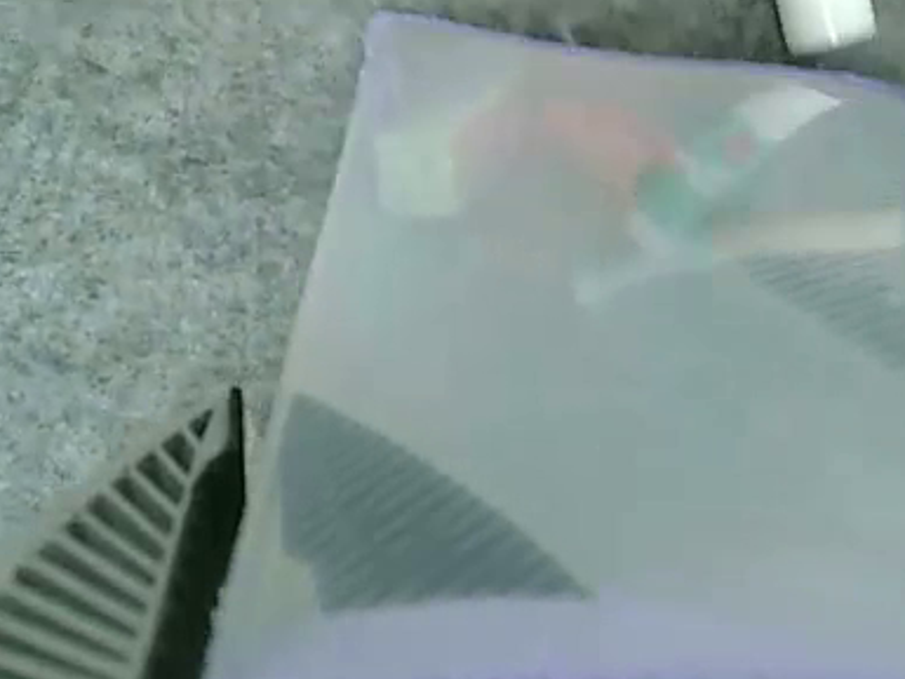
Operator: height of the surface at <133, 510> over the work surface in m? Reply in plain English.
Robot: Measured up from the work surface, the surface at <133, 510> is at 0.137 m.
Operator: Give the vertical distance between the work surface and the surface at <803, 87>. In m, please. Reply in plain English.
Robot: Measured up from the work surface, the surface at <803, 87> is at 0.000 m.
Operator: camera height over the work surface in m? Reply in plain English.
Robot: The lens's height over the work surface is 0.242 m.
